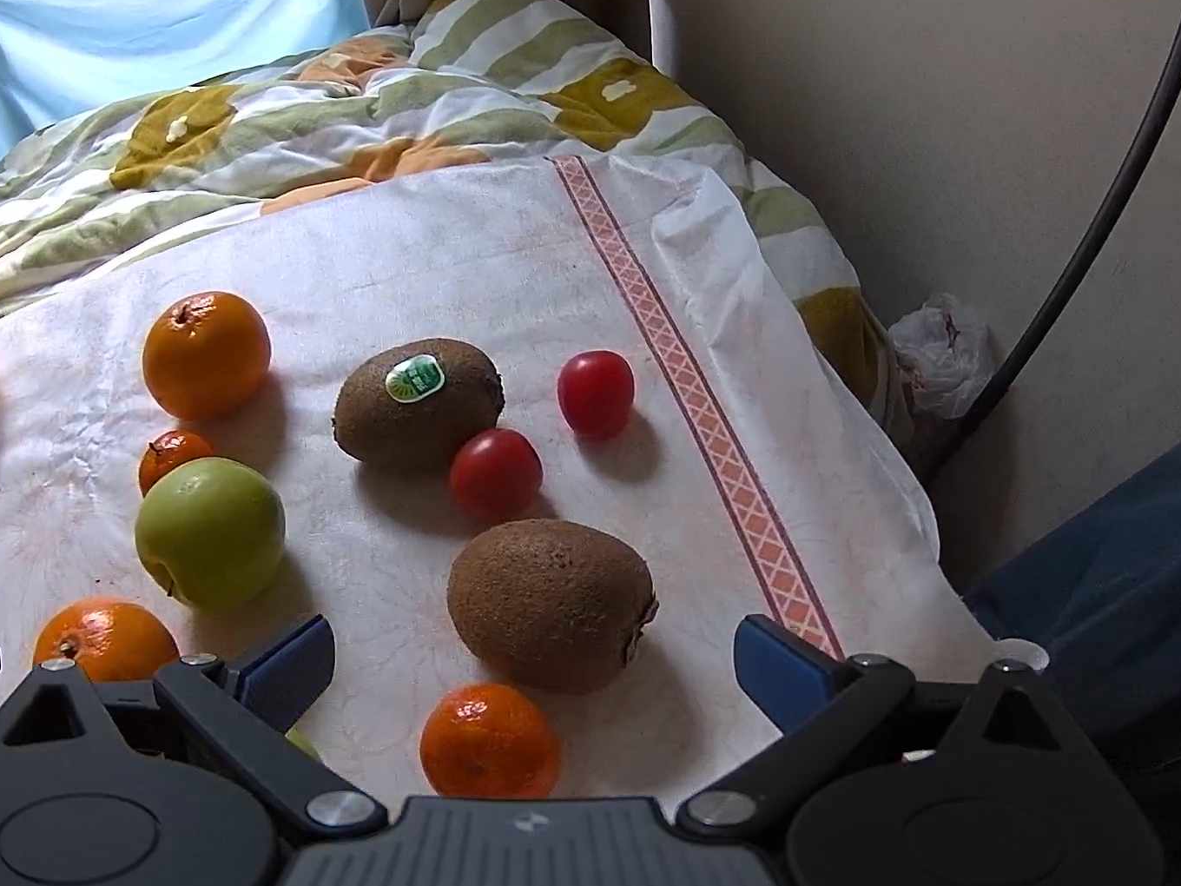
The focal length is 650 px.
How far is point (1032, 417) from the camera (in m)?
0.559
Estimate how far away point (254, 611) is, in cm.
21.9
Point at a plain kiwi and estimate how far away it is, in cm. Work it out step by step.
Pixel: (550, 605)
Opposite edges: (448, 584), (646, 623)
Size in the image = √((646 − 448)² + (623 − 584)²) = 202 px
Real size ≈ 6.0 cm
Distance = focal length × real size / size in the image = 650 × 6.0 / 202 = 19.3 cm
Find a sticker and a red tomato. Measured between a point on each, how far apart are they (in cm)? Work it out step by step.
Sticker: pixel (415, 378), depth ≈ 22.9 cm
Red tomato: pixel (594, 381), depth ≈ 24.2 cm
Offset across the image ≈ 6.5 cm
Depth offset = 24.2 − 22.9 = 1.3 cm
Distance = √(offset across the image² + depth offset²) = √(6.5² + 1.3²) = 6.6 cm
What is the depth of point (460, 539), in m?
0.232
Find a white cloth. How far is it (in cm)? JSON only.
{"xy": [526, 260], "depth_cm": 32.4}
